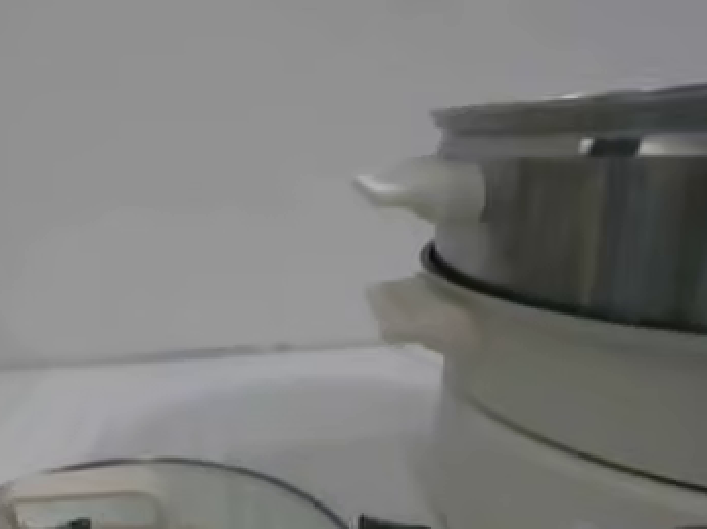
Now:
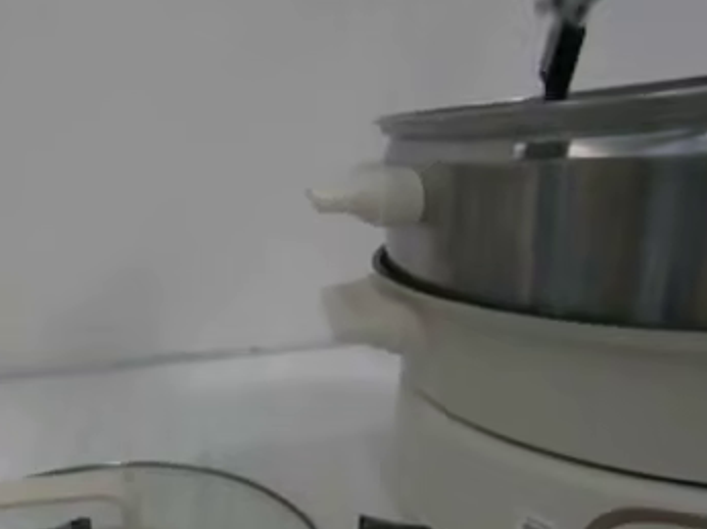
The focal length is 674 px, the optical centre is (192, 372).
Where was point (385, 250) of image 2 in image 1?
[434, 247]
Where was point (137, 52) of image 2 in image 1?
[173, 39]
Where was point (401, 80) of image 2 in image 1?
[442, 76]
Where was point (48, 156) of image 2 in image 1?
[78, 143]
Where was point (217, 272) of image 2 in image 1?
[246, 267]
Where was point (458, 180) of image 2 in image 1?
[523, 176]
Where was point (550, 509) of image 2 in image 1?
[609, 524]
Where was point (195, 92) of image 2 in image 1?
[230, 83]
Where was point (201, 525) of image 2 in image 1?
[231, 525]
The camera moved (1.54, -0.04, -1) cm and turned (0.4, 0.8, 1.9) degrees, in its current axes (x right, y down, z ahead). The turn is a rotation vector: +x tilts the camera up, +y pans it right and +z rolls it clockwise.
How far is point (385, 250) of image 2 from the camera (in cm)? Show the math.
Match in image 1: (434, 247)
Lens distortion: small
With the camera's turn undone = (434, 247) rotated by (-0.4, -0.8, -1.9) degrees = (419, 245)
Parallax in x = 419 - 385 = 34 px
Pixels from centre = 419 - 192 = 227 px
Depth = (focal length * move right - pixels from centre * move ahead) / parallax = (674 * 1.54 - 227 * (-1)) / 34 = (1037.96 - (-227)) / 34 = 1264.96 / 34 = 37.2 cm
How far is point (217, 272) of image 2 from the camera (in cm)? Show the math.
Match in image 1: (246, 267)
Lens distortion: small
With the camera's turn undone = (246, 267) rotated by (-0.4, -0.8, -1.9) degrees = (233, 270)
Parallax in x = 233 - 217 = 16 px
Pixels from centre = 233 - 192 = 41 px
Depth = (focal length * move right - pixels from centre * move ahead) / parallax = (674 * 1.54 - 41 * (-1)) / 16 = (1037.96 - (-41)) / 16 = 1078.96 / 16 = 67.4 cm
